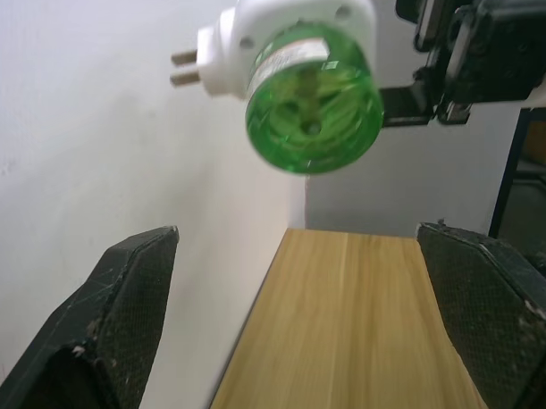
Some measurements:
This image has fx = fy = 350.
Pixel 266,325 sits 0.387 m from the camera.
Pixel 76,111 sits 0.159 m from the camera.
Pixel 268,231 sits 0.462 m from the camera.
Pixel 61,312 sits 0.063 m from the camera.
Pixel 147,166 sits 0.210 m from the camera.
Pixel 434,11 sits 0.151 m from the camera.
